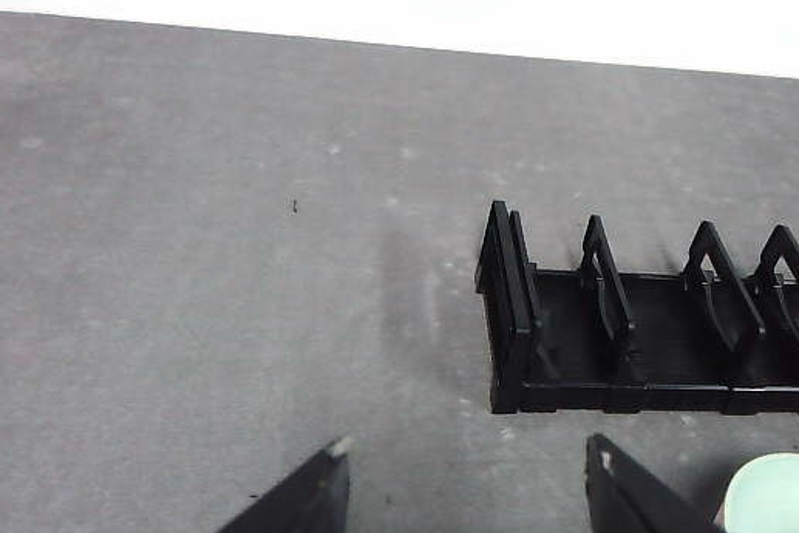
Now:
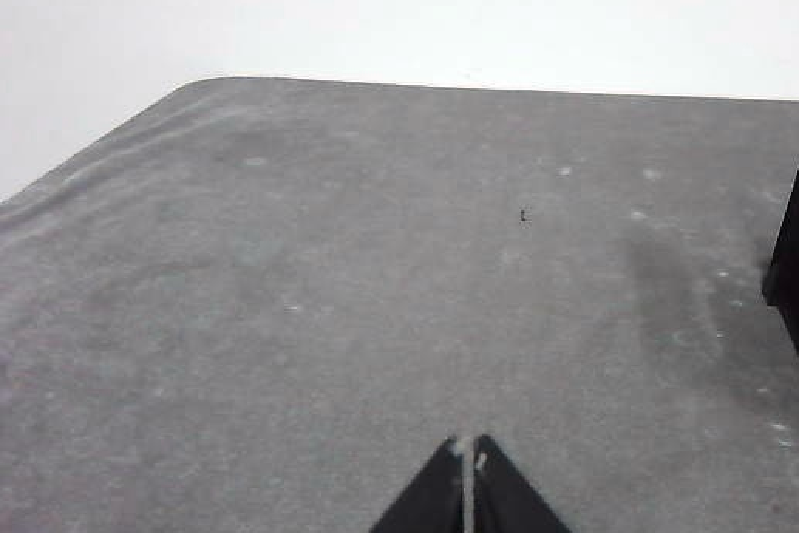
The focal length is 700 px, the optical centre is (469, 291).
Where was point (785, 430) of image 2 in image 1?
[468, 403]
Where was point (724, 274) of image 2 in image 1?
[449, 264]
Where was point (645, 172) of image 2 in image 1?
[402, 150]
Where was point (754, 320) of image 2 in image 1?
[464, 308]
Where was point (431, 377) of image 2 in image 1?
[217, 384]
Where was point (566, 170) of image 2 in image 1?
[335, 149]
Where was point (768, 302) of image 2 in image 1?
[477, 290]
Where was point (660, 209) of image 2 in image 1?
[410, 194]
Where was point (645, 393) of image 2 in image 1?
[378, 382]
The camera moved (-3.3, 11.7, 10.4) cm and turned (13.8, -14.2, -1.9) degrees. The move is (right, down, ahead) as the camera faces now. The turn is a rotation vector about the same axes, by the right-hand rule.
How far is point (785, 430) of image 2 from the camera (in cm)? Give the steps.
Match in image 1: (468, 403)
Lens distortion: small
Corrected for the turn = (468, 403) rotated by (-13.8, 14.2, 1.9) degrees = (645, 597)
Shift in y = 597 − 430 = 167 px
Pixels from centre = 597 − 291 = 306 px
Depth = (focal length × move down − pixels from centre × move ahead) ÷ shift = (700 × 11.7 − 306 × 10.4) ÷ 167 = (8190 − 3182.4) ÷ 167 = 5007.6 ÷ 167 = 30.0 cm
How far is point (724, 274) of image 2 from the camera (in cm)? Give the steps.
Match in image 1: (449, 264)
Lens distortion: small
Corrected for the turn = (449, 264) rotated by (-13.8, 14.2, 1.9) degrees = (625, 439)
Shift in y = 439 − 274 = 165 px
Pixels from centre = 439 − 291 = 148 px
Depth = (focal length × move down − pixels from centre × move ahead) ÷ shift = (700 × 11.7 − 148 × 10.4) ÷ 165 = (8190 − 1539.2) ÷ 165 = 6650.8 ÷ 165 = 40.3 cm
